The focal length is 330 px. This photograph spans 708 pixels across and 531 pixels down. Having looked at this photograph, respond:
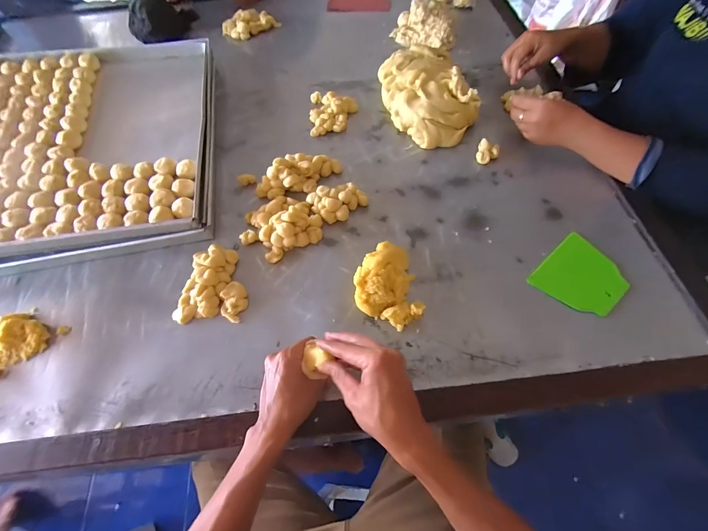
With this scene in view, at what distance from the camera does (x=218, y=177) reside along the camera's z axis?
0.62 meters

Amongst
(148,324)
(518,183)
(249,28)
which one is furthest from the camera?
(249,28)

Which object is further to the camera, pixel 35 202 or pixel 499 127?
pixel 499 127

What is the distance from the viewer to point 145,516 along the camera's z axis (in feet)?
3.45

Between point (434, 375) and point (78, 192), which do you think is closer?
point (434, 375)

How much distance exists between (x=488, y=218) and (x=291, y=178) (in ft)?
1.13

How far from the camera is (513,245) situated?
0.53m

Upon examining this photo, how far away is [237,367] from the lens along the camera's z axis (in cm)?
44.9

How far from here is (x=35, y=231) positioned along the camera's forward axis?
0.50 meters

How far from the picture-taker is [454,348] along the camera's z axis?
44.8 centimetres

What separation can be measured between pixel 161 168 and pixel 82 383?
1.161ft

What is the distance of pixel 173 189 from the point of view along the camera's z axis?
544 millimetres

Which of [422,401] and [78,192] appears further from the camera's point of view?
[78,192]

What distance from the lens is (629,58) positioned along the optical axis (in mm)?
676

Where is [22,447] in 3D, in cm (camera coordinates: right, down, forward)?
(-41.4, 22.7, 40.8)

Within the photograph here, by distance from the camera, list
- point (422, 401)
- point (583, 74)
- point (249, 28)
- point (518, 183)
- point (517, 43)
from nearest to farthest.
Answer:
point (422, 401)
point (518, 183)
point (517, 43)
point (583, 74)
point (249, 28)

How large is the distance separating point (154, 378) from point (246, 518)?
22.8cm

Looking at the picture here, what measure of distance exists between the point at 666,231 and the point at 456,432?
0.46 metres

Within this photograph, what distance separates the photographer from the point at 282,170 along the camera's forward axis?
56.1cm

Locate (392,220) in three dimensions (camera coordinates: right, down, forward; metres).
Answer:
(0.066, -0.076, 0.561)

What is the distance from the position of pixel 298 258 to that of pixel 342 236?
0.08 metres

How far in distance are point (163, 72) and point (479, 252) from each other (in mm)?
761

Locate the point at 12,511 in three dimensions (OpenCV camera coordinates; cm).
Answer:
(-98.6, 71.1, 94.6)
